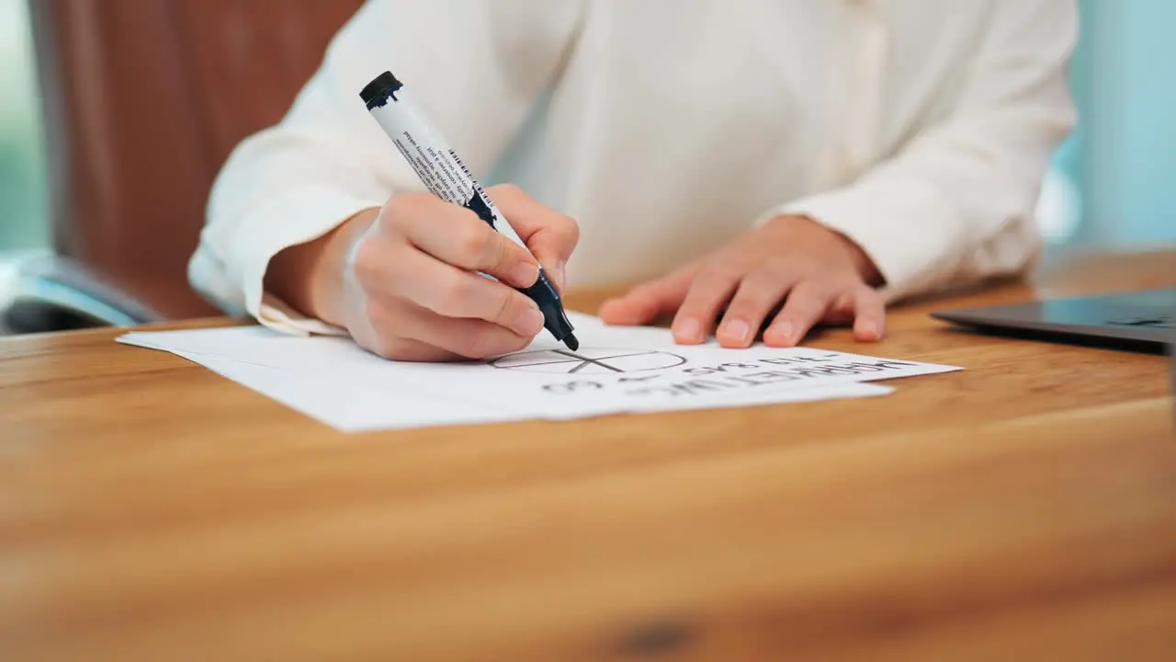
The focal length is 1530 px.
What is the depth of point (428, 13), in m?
0.859
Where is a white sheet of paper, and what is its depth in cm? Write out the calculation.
Position in the image: (542, 372)
Edge pixels: (125, 337), (954, 367)
Apparent size = √((954 - 125)² + (367 - 337)²) = 830 px
True size ≈ 31.1 cm
Depth = focal length · true size / apparent size = 1530 · 31.1 / 830 = 57.3 cm
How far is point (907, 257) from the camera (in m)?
0.799
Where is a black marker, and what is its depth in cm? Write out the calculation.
Position in the image: (454, 183)
Edge pixels: (372, 82), (579, 346)
Apparent size = √((579 - 372)² + (346 - 82)²) = 335 px
True size ≈ 13.0 cm
Depth = focal length · true size / apparent size = 1530 · 13.0 / 335 = 59.4 cm
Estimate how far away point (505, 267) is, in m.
0.568
